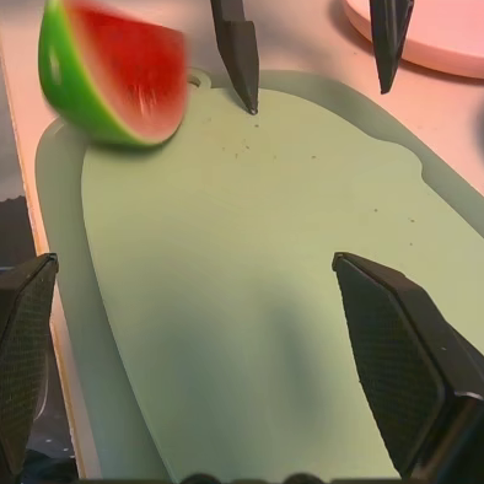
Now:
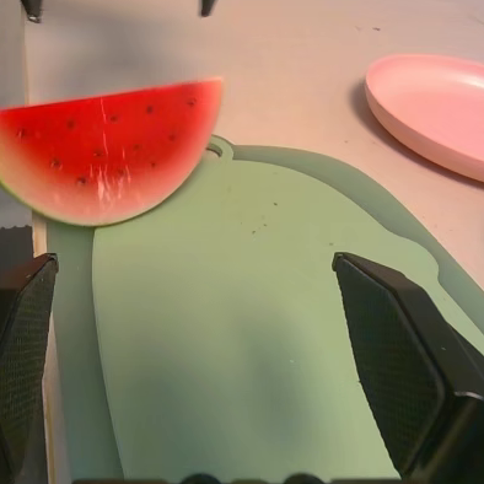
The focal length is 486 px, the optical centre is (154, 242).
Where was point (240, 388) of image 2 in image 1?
[235, 297]
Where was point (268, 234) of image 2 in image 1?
[252, 154]
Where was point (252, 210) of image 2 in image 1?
[235, 134]
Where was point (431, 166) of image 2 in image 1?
[413, 68]
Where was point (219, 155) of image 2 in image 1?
[197, 86]
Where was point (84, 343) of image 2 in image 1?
[85, 274]
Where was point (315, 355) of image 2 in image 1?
[304, 259]
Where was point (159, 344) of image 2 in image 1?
[155, 267]
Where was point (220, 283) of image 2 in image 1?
[209, 205]
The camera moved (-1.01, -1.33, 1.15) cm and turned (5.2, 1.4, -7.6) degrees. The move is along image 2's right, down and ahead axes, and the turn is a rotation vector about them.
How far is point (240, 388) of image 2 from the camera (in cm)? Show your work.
Match in image 1: (235, 297)
Lens distortion: small
Without the rotation = (235, 297) rotated by (-5.2, -1.4, 7.6) degrees = (213, 351)
Shift in y = 351 - 388 = -37 px
Pixels from centre = 351 - 242 = 109 px
Depth = (focal length * move down - pixels from centre * move ahead) / shift = (486 * (-1.33) - 109 * 1.15) / (-37) = (-646.38 - 125.35) / (-37) = -771.73 / (-37) = 20.9 cm
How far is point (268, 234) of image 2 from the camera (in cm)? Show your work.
Match in image 1: (252, 154)
Lens distortion: small
Without the rotation = (252, 154) rotated by (-5.2, -1.4, 7.6) degrees = (246, 212)
Shift in x = 246 - 268 = -22 px
Pixels from centre = 246 - 154 = 92 px
Depth = (focal length * move right - pixels from centre * move ahead) / shift = (486 * (-1.01) - 92 * 1.15) / (-22) = (-490.86 - 105.8) / (-22) = -596.66 / (-22) = 27.1 cm
